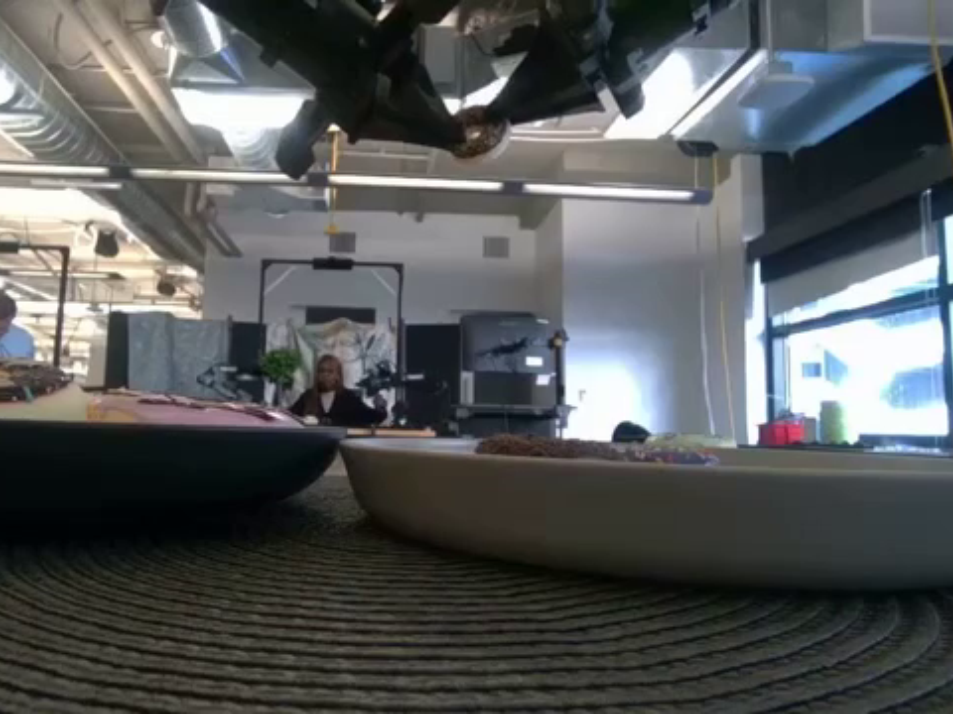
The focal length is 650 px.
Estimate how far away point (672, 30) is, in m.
0.397
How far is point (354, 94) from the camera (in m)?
0.426
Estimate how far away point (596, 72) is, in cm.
44.4
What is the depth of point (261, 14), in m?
0.374
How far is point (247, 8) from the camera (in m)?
0.371
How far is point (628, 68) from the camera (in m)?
0.469
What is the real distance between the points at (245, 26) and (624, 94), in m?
0.293
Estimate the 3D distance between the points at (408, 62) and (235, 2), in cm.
10.7
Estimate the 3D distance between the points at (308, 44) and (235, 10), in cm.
4.5
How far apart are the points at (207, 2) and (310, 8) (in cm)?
6.2
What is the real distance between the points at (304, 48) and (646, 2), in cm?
20.6
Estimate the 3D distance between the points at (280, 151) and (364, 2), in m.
0.110
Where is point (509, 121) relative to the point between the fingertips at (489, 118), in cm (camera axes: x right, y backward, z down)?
1.4, 0.1, 0.3
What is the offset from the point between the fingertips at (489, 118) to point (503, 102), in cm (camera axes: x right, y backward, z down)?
0.7, 1.9, -0.4
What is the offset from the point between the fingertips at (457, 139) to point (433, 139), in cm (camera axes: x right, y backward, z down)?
-1.8, 1.2, 0.4
